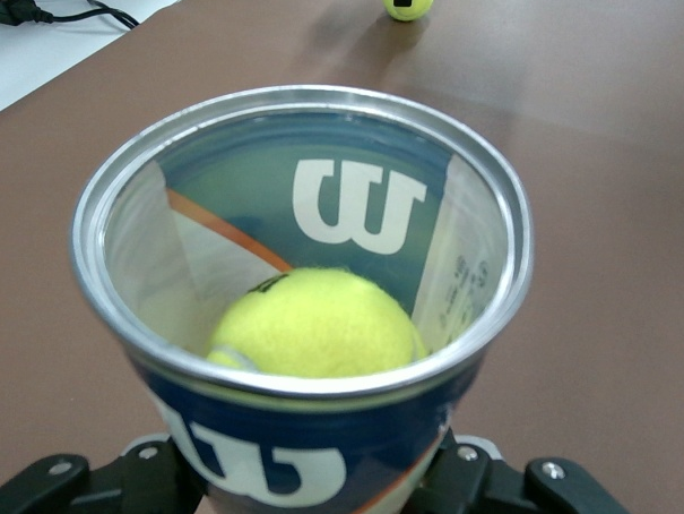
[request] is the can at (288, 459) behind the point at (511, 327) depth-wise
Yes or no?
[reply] no
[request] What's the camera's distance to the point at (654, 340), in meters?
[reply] Depth: 0.284 m.
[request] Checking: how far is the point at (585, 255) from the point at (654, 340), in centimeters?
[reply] Close to 7.4 cm.
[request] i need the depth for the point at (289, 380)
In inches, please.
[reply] About 2.6 in from the camera.
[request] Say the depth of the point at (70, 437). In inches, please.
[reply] The camera is 9.6 in from the point at (70, 437).
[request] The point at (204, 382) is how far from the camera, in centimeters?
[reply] Depth: 6.7 cm.
